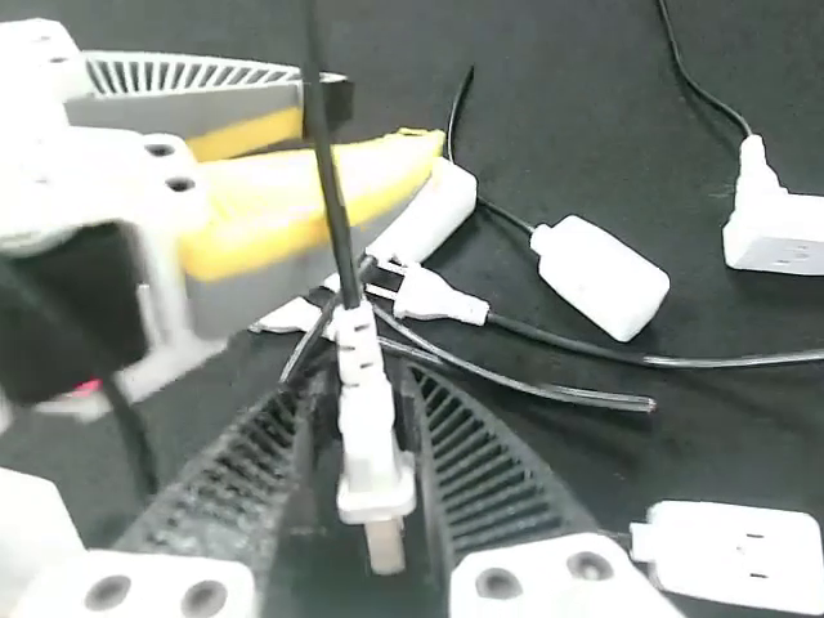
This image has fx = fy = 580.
Give the true size of the white plug seen at column 596, row 273 along its longest axis.
2.3 inches
What does the white plug seen at column 596, row 273 measure across?
1.2 inches
What's the camera's distance to the white plug seen at column 596, row 273?
8.8 inches
